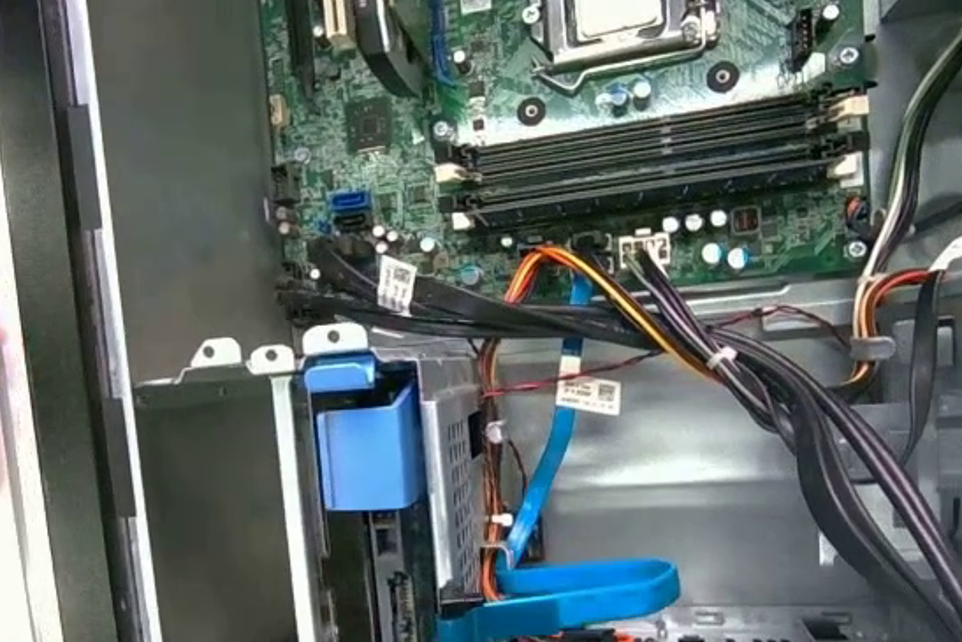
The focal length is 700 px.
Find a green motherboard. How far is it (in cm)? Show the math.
Position in the image: (484, 167)
Endpoints: (275, 140), (866, 140)
Apparent size = 866 − 275 = 591 px
True size ≈ 24.1 cm
Distance from the camera = focal length × true size ÷ apparent size = 700 × 24.1 ÷ 591 = 28.5 cm
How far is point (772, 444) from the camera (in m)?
0.30
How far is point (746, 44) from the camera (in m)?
0.27
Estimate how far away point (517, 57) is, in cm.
29.4
